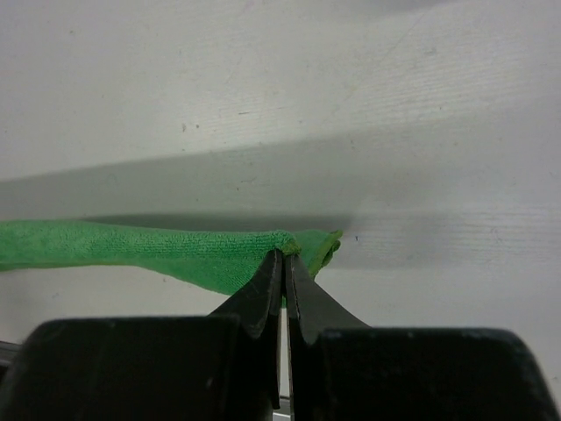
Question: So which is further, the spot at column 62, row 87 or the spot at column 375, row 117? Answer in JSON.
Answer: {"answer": "spot at column 62, row 87"}

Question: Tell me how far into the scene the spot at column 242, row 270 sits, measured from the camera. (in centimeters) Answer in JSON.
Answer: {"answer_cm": 16.2}

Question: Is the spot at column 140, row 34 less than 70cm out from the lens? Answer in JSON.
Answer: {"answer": true}

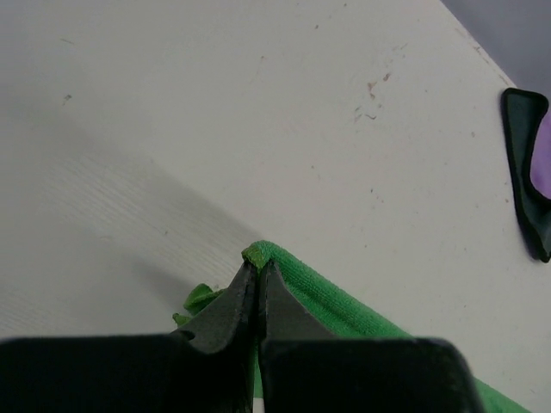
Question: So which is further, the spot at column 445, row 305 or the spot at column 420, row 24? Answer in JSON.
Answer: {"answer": "spot at column 420, row 24"}

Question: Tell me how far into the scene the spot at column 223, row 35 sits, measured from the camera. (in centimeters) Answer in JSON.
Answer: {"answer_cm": 33.0}

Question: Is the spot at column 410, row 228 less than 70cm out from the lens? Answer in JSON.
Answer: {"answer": true}

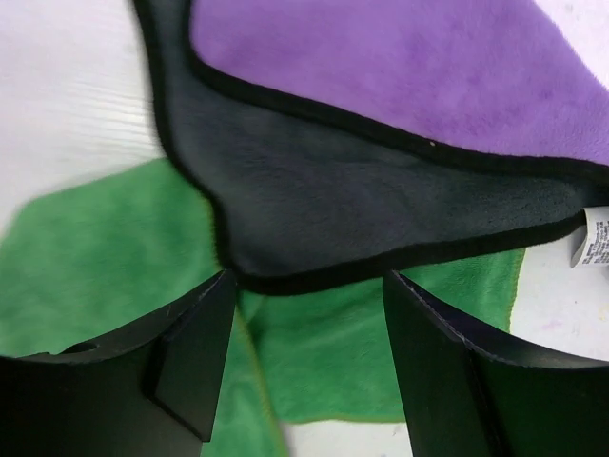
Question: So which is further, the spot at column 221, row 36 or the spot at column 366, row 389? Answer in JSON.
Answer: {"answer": "spot at column 366, row 389"}

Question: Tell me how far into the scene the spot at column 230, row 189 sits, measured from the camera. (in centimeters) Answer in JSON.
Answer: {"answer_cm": 18.4}

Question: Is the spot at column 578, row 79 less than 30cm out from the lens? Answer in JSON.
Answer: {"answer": true}

